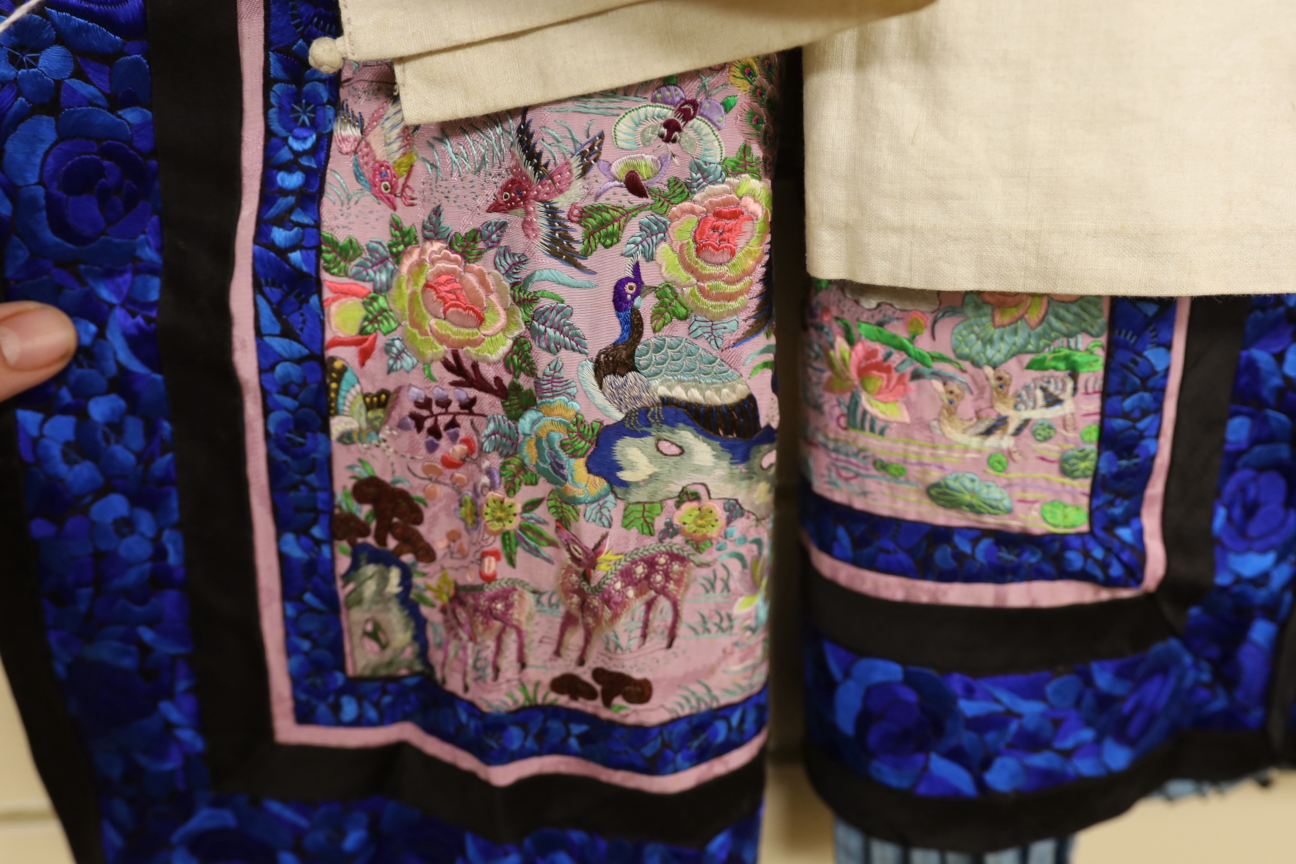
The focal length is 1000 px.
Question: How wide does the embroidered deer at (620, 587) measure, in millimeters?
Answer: About 40 millimeters.

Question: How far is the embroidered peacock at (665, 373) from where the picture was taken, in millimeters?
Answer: About 259 millimeters.

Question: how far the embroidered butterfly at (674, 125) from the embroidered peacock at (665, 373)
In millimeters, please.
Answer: About 62 millimeters.

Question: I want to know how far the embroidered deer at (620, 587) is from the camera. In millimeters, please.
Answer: About 277 millimeters.

